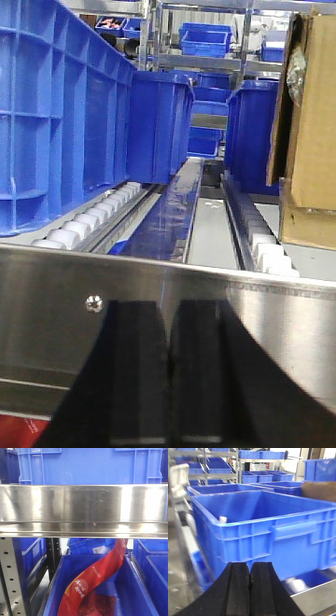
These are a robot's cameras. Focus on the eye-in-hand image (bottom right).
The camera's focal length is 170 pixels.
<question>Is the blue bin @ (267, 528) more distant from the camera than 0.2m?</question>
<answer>Yes.</answer>
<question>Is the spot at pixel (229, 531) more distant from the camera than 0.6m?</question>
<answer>No.</answer>
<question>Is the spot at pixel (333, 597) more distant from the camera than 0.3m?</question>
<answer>Yes.</answer>
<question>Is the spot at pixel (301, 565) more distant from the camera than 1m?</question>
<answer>No.</answer>
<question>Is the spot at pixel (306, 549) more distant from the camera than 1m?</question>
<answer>No.</answer>
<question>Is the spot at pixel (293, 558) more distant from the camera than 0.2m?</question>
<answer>Yes.</answer>
